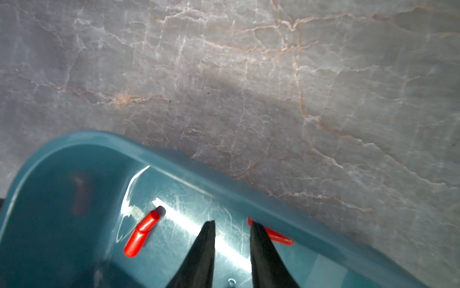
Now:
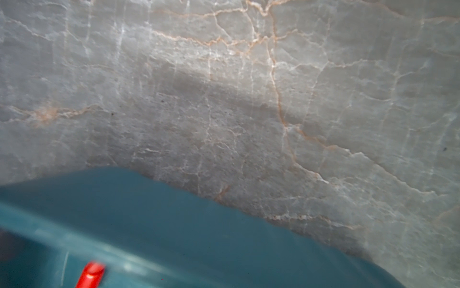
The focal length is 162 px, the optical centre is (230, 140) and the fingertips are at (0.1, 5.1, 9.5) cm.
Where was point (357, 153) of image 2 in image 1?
[368, 144]
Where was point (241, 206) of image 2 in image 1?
[265, 182]
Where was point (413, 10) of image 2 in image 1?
[420, 27]
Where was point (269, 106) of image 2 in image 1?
[293, 101]
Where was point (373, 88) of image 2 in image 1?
[383, 89]
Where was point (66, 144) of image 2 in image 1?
[133, 122]
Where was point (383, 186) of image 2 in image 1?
[393, 174]
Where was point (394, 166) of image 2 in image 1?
[404, 157]
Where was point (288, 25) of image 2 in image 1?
[311, 38]
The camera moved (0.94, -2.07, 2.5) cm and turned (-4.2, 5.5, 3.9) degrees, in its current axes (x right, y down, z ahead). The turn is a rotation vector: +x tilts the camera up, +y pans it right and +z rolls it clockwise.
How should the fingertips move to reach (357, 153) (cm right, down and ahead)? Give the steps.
Same point in image 1: (368, 144)
Lens distortion: small
With the camera's turn undone = (368, 144) rotated by (4.2, -5.5, -3.9) degrees = (343, 124)
Disparity in y = 124 - 153 = -29 px
Pixels from centre = 124 - 140 = -16 px
Depth = (focal length * move down - pixels from centre * move ahead) / disparity = (162 * (-2.07) - (-16) * 2.5) / (-29) = (-335.34 - (-40)) / (-29) = -295.34 / (-29) = 10.2 cm
Right of the camera = (x - centre x) * depth / focal length = (357 - 230) * 10.2 / 162 = 8.0 cm
Down from the camera = (y - centre y) * depth / focal length = (153 - 140) * 10.2 / 162 = 0.8 cm
From the fingertips = (right, down, depth) - fingertips = (8.0, 0.8, 10.2) - (0.1, 5.1, 9.5) = (7.9, -4.3, 0.7) cm
Is that point where the fingertips would close? no
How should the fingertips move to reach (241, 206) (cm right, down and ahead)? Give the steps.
Same point in image 1: (265, 182)
Lens distortion: small
With the camera's turn undone = (265, 182) rotated by (4.2, -5.5, -3.9) degrees = (251, 167)
Disparity in y = 167 - 206 = -39 px
Pixels from centre = 167 - 140 = 27 px
Depth = (focal length * move down - pixels from centre * move ahead) / disparity = (162 * (-2.07) - 27 * 2.5) / (-39) = (-335.34 - 67.5) / (-39) = -402.84 / (-39) = 10.3 cm
Right of the camera ≈ 0.7 cm
Down from the camera ≈ 3.9 cm
From the fingertips = (right, down, depth) - fingertips = (0.7, 3.9, 10.3) - (0.1, 5.1, 9.5) = (0.6, -1.2, 0.8) cm
Is that point where the fingertips would close? maybe
